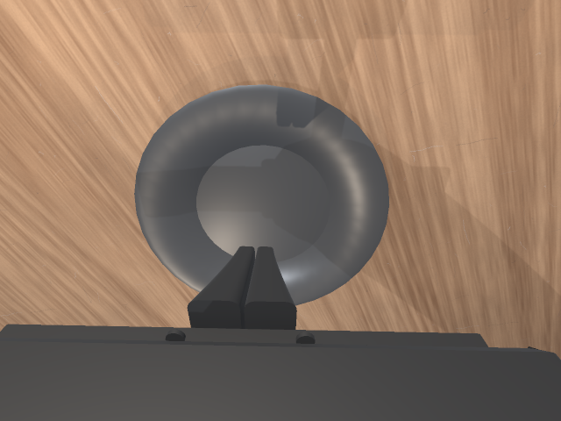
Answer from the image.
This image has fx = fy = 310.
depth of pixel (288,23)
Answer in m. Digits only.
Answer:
0.144
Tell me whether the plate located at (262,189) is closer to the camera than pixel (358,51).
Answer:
no
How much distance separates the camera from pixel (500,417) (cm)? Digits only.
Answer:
6.2
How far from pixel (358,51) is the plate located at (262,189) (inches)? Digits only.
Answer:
3.4
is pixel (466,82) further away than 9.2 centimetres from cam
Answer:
yes
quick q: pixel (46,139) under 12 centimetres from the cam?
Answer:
no
